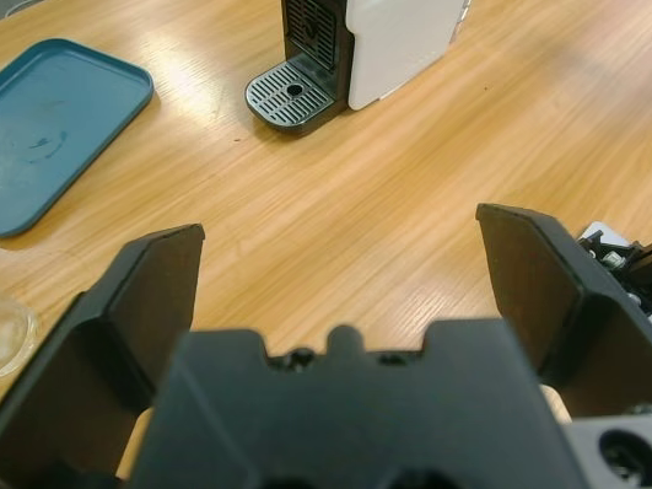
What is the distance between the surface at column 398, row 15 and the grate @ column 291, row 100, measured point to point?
134 millimetres
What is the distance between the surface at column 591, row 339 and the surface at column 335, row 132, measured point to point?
379 millimetres
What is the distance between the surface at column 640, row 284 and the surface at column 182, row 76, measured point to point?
518 millimetres
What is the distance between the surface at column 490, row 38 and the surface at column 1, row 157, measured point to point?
611 millimetres
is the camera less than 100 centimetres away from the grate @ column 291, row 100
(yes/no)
yes
